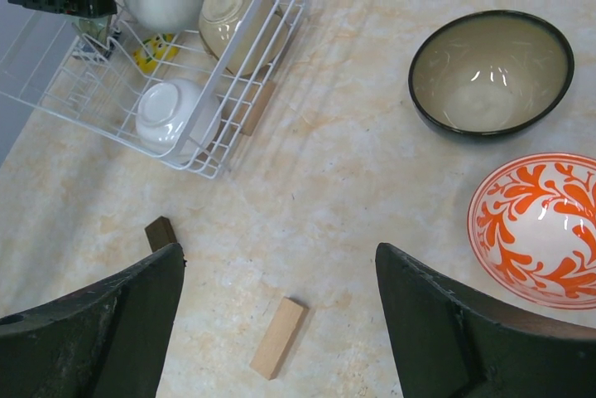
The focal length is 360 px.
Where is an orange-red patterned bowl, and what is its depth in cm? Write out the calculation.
Position in the image: (559, 228)
Edge pixels: (553, 153), (553, 308)
Span in pixels = 308 − 153 = 155 px
Physical span ≈ 11.4 cm
Distance from the camera = focal length × physical span / span in pixels = 360 × 11.4 / 155 = 26.5 cm
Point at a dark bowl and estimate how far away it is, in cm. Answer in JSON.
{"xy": [492, 74], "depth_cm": 33.7}
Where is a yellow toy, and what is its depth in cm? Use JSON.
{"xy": [152, 54], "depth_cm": 55.9}
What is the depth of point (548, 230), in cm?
29.4
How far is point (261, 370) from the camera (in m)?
0.342
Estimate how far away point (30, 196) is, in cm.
58.7
